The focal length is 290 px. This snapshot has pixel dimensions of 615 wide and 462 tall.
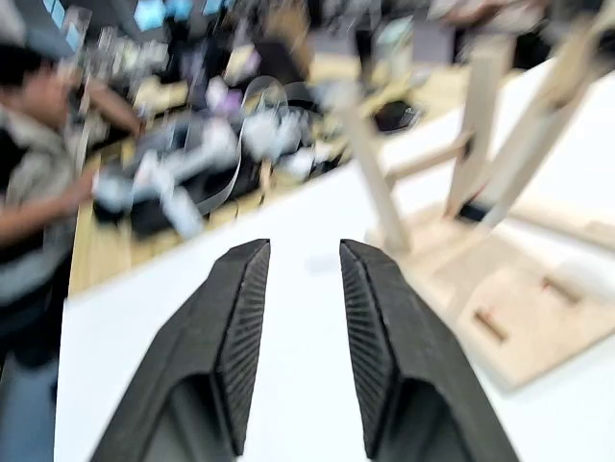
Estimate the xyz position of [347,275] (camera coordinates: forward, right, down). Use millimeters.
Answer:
(85, 12, 11)

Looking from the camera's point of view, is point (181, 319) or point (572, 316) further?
point (572, 316)

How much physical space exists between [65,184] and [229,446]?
3.539ft

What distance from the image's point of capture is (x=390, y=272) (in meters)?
0.073

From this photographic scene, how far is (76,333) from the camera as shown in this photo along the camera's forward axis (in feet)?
1.468

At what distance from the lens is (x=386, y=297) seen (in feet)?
0.213

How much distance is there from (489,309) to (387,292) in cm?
28.6

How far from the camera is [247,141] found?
0.666m

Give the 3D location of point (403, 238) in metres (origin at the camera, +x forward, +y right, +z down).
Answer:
(0.339, 0.114, 0.000)

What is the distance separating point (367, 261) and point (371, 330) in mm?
20

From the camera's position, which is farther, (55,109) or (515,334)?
(55,109)

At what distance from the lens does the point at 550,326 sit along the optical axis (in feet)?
0.886

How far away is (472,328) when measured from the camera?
11.13 inches

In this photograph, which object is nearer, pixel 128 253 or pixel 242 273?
pixel 242 273

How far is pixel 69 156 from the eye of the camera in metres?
0.893

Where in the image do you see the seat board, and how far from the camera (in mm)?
(514, 322), 279 mm

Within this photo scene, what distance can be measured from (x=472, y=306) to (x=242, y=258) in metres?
0.295

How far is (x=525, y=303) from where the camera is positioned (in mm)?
289
